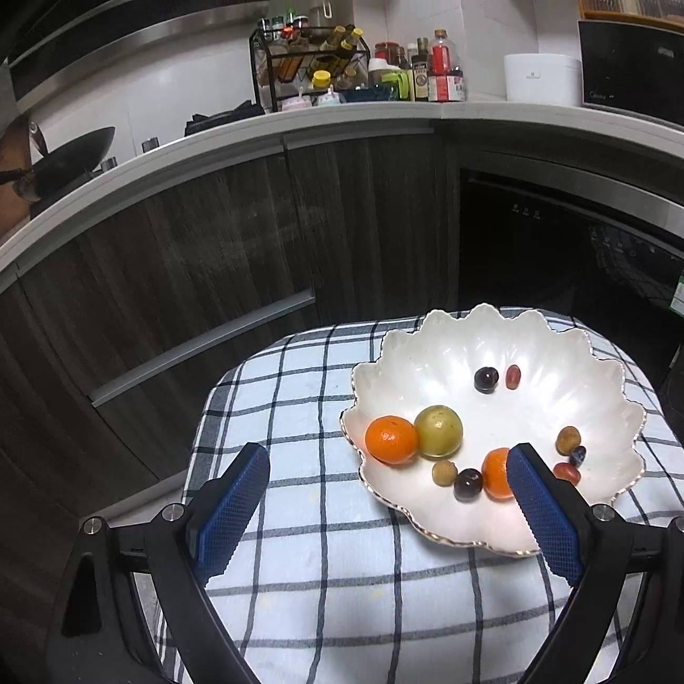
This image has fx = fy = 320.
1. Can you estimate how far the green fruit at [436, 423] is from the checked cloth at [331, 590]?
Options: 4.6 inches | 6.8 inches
6.8 inches
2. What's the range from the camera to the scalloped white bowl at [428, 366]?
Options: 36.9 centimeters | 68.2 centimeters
36.9 centimeters
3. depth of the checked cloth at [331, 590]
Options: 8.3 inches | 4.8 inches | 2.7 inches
8.3 inches
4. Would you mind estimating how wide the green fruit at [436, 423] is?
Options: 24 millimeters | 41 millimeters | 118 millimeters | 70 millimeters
41 millimeters
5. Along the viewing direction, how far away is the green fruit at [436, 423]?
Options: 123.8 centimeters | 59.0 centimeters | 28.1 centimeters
28.1 centimeters
